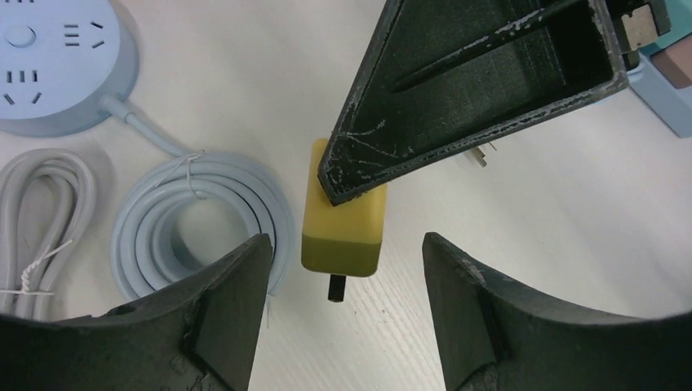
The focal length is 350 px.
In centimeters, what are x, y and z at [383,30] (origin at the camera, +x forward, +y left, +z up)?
(9.3, -0.9, 4.4)

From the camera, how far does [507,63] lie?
0.09 metres

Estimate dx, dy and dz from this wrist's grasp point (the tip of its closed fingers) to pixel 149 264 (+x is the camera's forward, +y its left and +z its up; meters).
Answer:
(0.045, 0.110, -0.019)

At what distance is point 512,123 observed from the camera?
9.1 centimetres

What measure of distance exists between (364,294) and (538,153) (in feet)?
0.64

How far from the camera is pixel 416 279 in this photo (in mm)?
263

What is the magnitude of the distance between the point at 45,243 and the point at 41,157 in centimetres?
4.9

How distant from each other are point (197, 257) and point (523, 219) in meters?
0.25

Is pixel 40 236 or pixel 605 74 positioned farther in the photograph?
pixel 40 236

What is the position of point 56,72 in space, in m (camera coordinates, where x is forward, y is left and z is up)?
(0.212, 0.179, 0.075)

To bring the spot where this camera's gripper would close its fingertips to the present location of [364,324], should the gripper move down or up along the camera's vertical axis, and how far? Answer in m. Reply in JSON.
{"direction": "down", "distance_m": 0.072}

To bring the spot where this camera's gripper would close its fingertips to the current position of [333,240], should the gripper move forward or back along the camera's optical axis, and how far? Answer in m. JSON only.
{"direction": "back", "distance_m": 0.035}

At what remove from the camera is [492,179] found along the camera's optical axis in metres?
0.29

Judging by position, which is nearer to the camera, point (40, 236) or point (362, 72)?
point (362, 72)

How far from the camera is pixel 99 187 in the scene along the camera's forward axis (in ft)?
0.76

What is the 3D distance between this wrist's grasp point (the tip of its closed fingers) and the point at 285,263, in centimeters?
7.6

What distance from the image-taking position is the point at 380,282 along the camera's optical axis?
0.26m

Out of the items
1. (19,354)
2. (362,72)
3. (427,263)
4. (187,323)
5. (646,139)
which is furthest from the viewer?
(646,139)

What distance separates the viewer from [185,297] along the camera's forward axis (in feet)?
0.27

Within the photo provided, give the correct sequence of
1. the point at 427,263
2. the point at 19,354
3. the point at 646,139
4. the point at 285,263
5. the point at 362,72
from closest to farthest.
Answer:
the point at 19,354
the point at 362,72
the point at 427,263
the point at 285,263
the point at 646,139

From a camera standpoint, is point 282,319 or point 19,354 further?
point 282,319

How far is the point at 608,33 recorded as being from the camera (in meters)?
0.08

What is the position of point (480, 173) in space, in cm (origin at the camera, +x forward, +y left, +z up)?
(29.1, -10.6, 2.0)

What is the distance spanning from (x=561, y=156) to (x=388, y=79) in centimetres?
27.7

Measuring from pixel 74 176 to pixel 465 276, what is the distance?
0.24 m

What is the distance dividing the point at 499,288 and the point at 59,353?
8.5cm

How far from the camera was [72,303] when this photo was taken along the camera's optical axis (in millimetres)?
216
